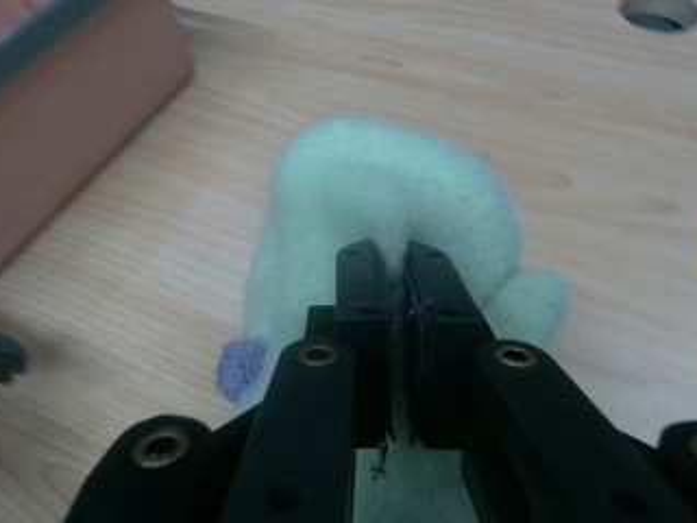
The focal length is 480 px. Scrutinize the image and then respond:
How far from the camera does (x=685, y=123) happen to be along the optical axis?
25.6cm

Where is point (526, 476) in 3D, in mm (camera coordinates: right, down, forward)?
(21, 25, 56)

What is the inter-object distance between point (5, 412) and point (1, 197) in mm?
101

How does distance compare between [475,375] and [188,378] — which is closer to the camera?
[475,375]

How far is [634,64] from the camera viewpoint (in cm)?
28.3

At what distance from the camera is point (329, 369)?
0.069 m

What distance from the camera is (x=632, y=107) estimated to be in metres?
0.265

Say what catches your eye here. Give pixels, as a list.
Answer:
- green mitten (382, 219)

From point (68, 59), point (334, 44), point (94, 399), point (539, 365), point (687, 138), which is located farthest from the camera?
point (334, 44)

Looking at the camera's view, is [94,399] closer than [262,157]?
Yes

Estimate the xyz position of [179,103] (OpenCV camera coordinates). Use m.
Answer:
(-0.108, -0.101, 0.299)

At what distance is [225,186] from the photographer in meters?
0.259

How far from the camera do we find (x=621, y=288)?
21.0 centimetres

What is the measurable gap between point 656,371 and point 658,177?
4.11 inches

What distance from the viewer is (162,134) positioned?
28.5 cm

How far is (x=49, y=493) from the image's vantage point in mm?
184

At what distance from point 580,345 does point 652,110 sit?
0.153m

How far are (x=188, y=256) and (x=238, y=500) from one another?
203 mm
